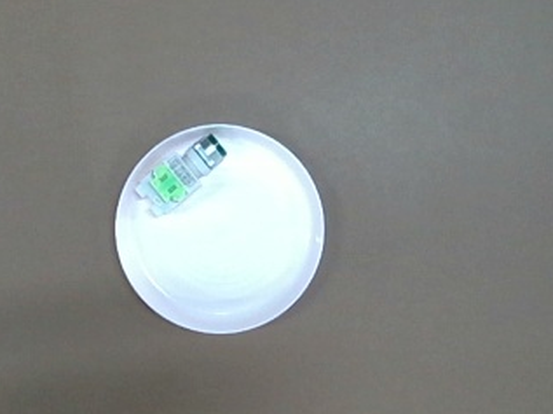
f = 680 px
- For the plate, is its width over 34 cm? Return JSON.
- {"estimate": false}
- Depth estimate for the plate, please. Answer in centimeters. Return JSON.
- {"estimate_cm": 61.3}
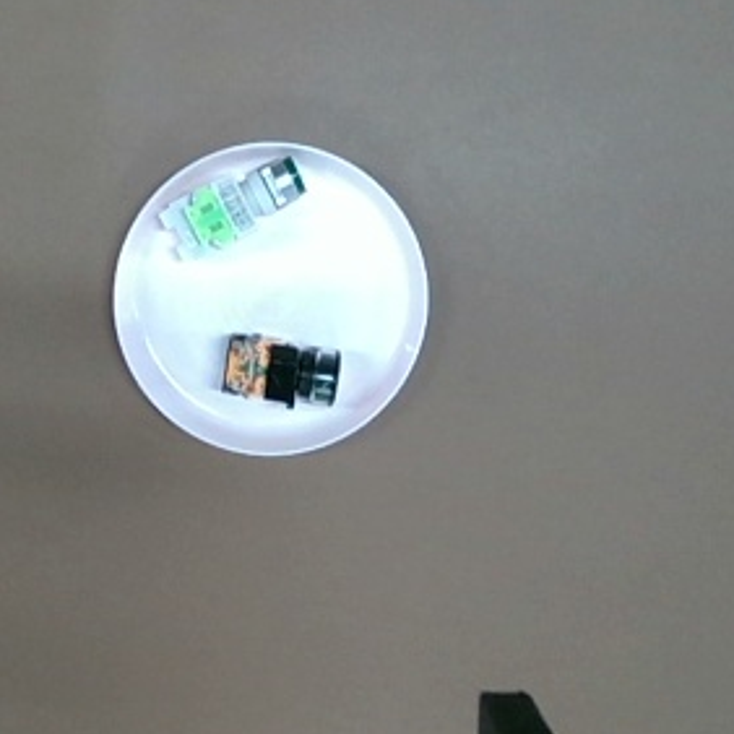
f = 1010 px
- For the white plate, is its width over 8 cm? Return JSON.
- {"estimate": true}
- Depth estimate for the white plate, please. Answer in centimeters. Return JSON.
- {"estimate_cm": 60.3}
